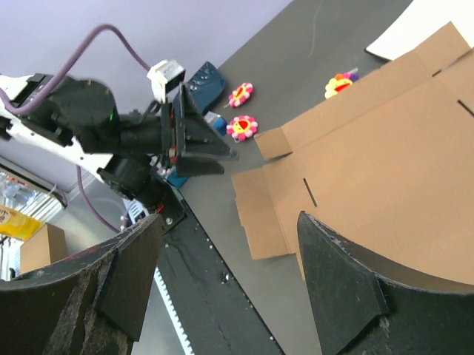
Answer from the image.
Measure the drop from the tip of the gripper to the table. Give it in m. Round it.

About 0.31 meters

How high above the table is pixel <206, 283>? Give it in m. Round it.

About 0.00 meters

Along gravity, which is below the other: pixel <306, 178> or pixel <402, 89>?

Pixel <306, 178>

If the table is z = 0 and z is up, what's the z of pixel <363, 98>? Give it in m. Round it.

About 0.02 meters

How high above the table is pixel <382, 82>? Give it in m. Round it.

About 0.03 meters

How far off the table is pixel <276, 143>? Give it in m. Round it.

About 0.02 meters

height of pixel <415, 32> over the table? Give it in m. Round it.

About 0.02 meters

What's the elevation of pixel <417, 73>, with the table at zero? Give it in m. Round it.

About 0.04 meters

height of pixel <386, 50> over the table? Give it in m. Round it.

About 0.02 meters

